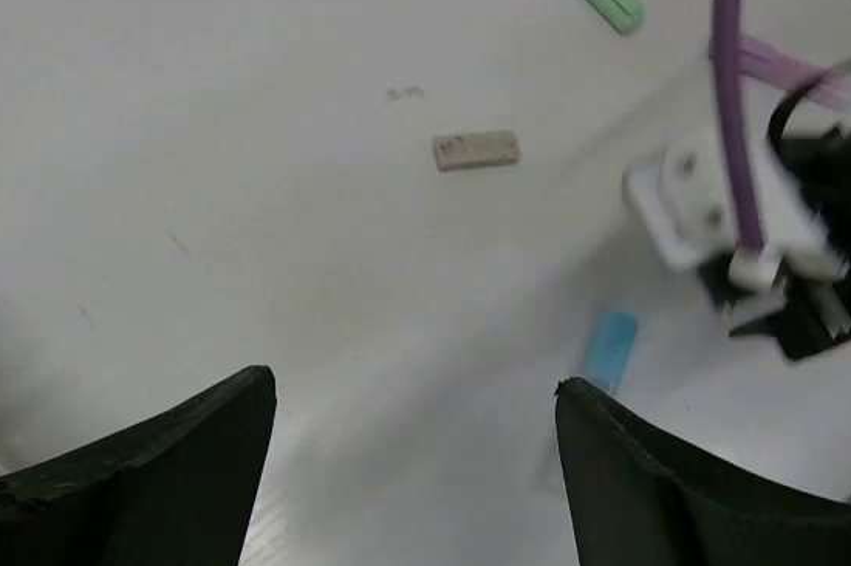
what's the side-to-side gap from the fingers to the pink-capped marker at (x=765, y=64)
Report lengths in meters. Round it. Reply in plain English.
I'd say 0.25 metres right.

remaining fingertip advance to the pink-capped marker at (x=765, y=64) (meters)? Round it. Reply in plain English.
0.35 metres more.

